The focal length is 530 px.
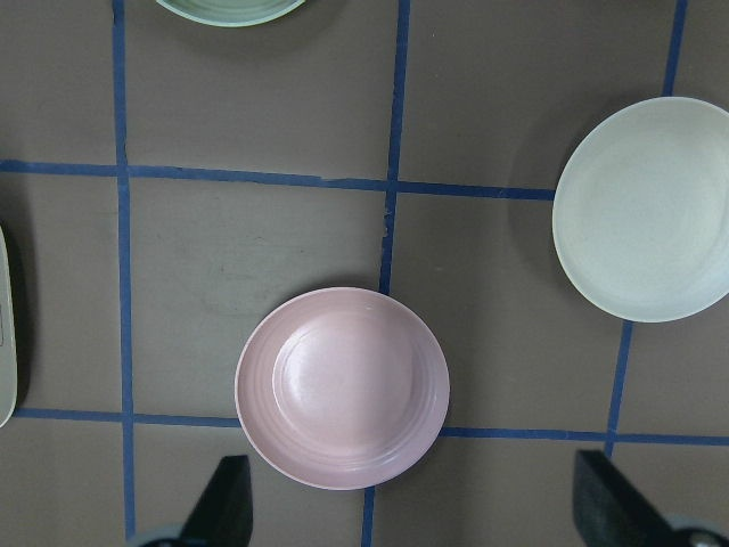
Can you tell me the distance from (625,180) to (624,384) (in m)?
0.204

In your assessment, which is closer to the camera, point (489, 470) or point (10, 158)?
point (10, 158)

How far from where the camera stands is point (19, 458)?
52.8cm

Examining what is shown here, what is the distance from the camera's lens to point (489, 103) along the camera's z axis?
1.554 feet

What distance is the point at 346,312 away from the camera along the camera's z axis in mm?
509

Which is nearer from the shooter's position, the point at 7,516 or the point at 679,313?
the point at 679,313

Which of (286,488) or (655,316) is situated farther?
(286,488)

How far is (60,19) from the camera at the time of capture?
0.450 m

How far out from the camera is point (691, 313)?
0.488 meters

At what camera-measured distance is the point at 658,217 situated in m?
0.489

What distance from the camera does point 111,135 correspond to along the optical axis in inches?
18.49

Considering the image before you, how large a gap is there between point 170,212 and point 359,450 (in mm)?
295

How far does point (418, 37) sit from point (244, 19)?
14.9cm

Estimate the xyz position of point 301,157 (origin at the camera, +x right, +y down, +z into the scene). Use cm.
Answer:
(-6.2, -10.4, 47.9)

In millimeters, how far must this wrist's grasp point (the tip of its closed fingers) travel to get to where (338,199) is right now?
352

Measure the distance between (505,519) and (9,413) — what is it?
20.01 inches

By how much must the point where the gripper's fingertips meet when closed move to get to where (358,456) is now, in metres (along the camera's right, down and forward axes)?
(-0.023, 0.126, 0.368)

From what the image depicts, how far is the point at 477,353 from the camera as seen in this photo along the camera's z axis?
52.1 centimetres

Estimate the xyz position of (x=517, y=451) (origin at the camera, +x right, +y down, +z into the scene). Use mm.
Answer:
(153, 185, 542)

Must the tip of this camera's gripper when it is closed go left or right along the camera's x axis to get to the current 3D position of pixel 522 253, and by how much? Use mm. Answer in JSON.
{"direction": "right", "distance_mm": 134}

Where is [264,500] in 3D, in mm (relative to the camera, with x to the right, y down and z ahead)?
(-109, 237, 546)

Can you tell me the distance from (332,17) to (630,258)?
349 millimetres

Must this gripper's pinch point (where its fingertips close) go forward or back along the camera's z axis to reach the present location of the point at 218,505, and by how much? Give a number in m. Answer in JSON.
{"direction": "back", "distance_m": 0.040}

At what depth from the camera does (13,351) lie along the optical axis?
19.14 inches

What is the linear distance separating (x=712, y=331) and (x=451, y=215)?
0.944ft
